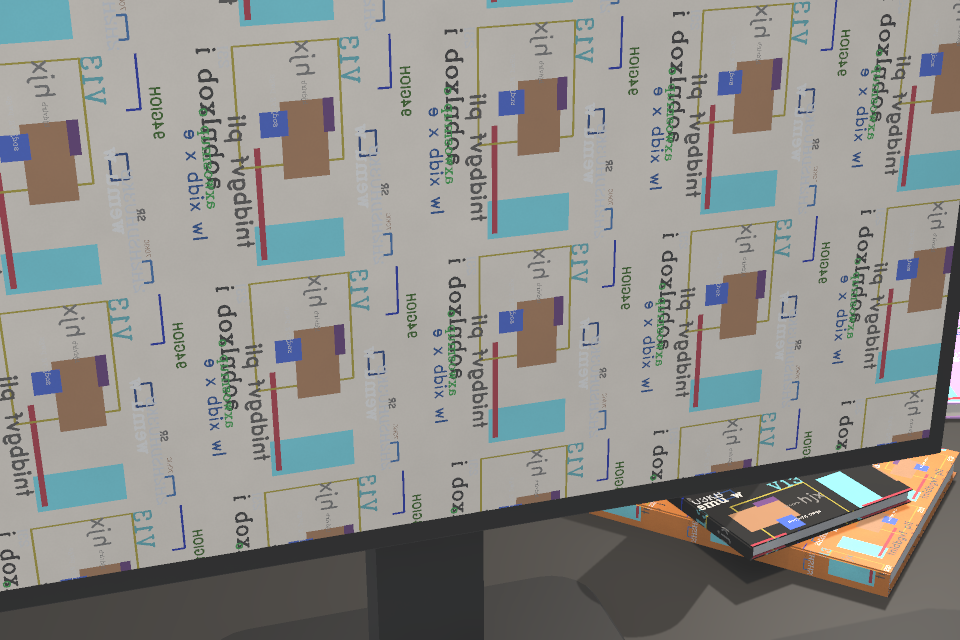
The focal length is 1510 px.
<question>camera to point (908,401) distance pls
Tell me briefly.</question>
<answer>I'd say 30.9 inches.</answer>
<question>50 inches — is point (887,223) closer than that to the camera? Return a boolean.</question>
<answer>True</answer>
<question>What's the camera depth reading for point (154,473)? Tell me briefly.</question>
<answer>Close to 26.5 inches.</answer>
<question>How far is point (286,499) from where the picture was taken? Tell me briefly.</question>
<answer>Roughly 27.5 inches from the viewpoint.</answer>
